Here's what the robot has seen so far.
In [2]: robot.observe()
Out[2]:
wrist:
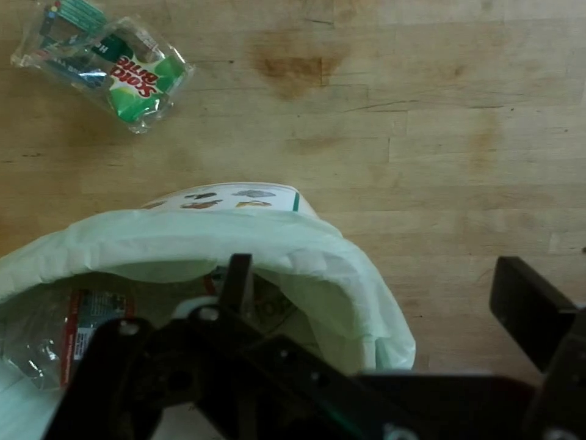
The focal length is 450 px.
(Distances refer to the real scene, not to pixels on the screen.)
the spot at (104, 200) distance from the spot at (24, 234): 10 cm
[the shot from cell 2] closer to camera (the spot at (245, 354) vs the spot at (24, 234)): the spot at (245, 354)
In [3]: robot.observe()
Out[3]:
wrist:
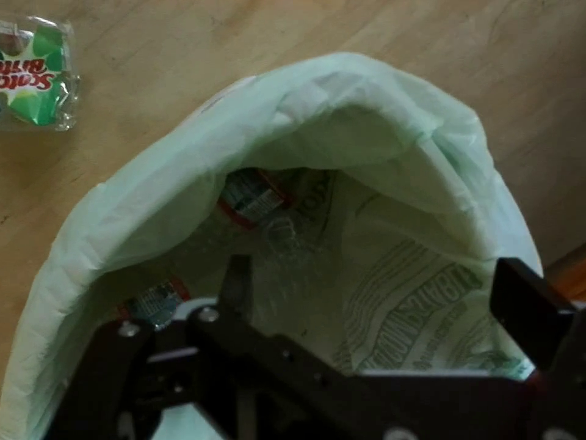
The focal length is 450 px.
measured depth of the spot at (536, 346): 13 cm
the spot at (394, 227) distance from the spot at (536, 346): 12 cm
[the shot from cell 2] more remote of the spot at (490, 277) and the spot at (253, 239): the spot at (490, 277)
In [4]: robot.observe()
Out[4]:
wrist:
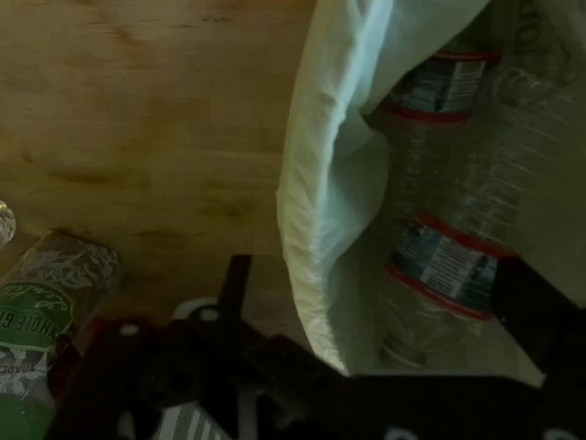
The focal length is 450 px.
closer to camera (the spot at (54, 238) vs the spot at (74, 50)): the spot at (74, 50)
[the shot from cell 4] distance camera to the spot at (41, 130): 40 cm
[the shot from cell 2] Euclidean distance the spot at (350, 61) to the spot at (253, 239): 23 cm
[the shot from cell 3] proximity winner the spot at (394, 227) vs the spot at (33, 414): the spot at (33, 414)
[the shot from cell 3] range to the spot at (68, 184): 38 cm
